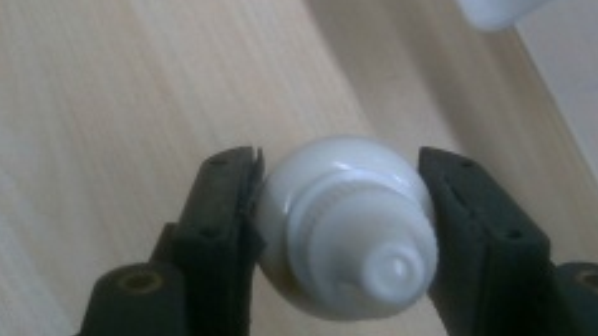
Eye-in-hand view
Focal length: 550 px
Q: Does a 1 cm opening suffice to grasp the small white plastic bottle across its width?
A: no
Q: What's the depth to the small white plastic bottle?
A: roughly 7.8 cm
